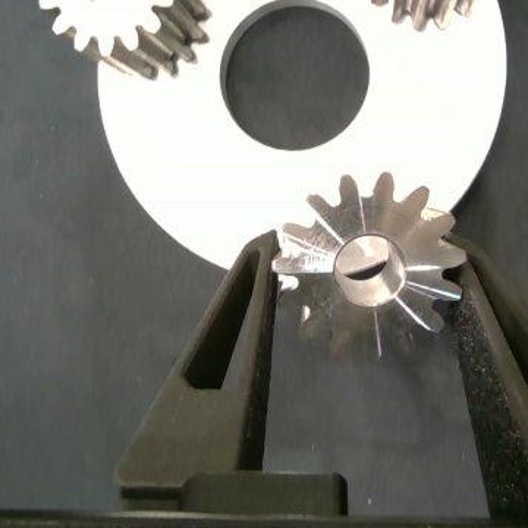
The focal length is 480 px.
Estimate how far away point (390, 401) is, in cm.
17.7
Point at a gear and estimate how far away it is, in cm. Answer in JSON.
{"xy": [135, 34], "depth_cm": 13.8}
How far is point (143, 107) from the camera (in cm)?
16.5
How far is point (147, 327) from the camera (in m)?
0.181
